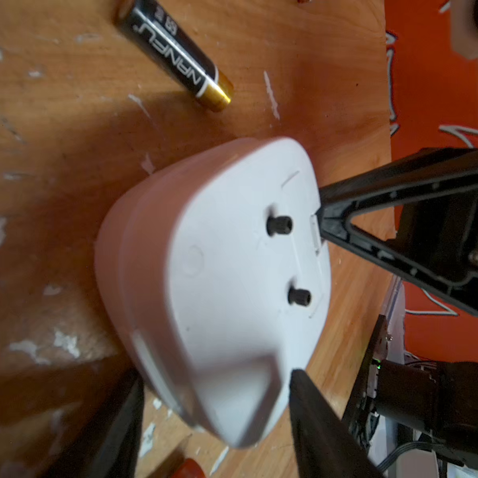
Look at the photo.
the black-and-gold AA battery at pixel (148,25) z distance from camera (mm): 85
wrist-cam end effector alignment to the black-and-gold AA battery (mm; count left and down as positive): 22, -104
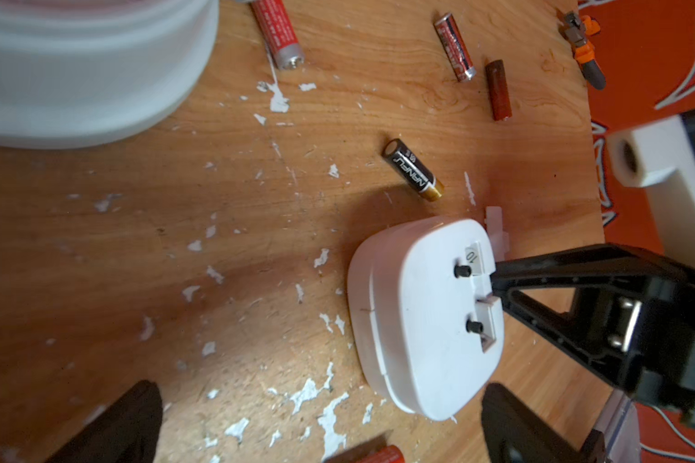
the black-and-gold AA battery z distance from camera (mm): 183
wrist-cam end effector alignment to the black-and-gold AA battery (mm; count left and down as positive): -43, -39
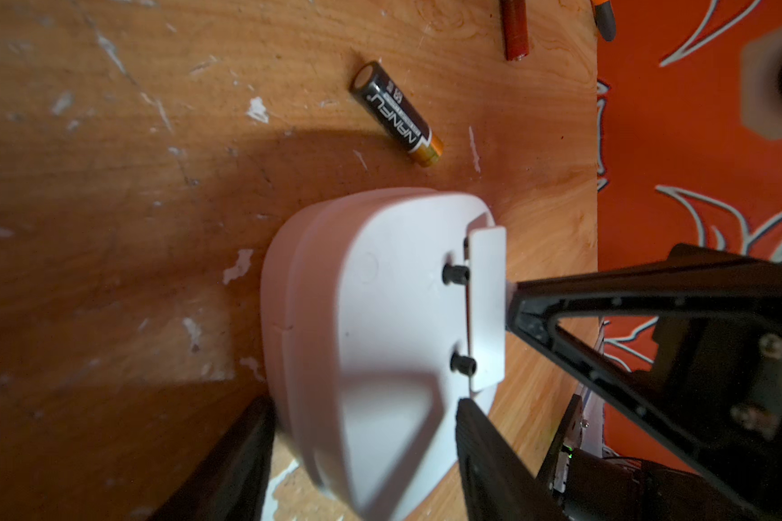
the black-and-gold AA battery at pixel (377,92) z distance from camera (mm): 111
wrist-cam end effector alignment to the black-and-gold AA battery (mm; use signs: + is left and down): -4, -84
